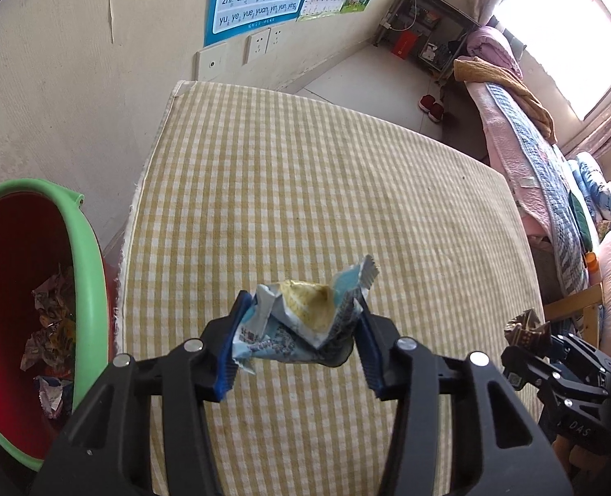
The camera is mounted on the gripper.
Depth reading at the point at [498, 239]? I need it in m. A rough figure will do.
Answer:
0.28 m.
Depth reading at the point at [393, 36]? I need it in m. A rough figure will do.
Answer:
1.54 m.
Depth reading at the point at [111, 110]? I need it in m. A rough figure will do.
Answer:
0.27 m.
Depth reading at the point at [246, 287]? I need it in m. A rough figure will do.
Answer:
0.17 m.
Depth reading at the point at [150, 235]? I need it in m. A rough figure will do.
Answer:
0.16 m.
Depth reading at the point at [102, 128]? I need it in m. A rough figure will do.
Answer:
0.27 m.
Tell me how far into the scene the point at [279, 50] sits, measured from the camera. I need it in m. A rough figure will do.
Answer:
0.61 m.
